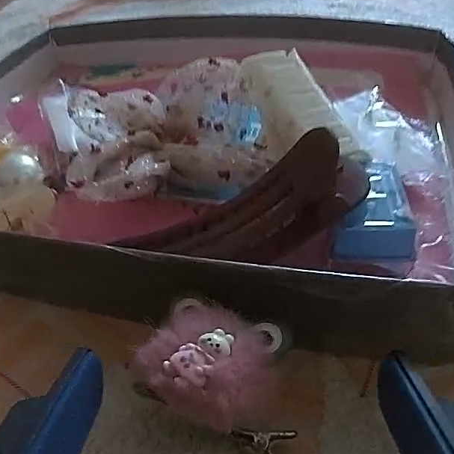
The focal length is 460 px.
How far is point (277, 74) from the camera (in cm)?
19.6
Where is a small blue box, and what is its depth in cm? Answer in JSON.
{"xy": [379, 230], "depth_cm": 15.1}
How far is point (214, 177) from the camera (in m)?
0.18
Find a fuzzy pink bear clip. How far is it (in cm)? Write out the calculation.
Pixel: (209, 365)
Edges: (149, 337), (274, 389)
Size in pixels = sqrt((274 - 149)^2 + (389 - 337)^2) = 135 px
True size ≈ 3.4 cm
Distance from the camera = focal length * true size / size in pixels = 460 * 3.4 / 135 = 11.6 cm
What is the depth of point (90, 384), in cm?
10.4
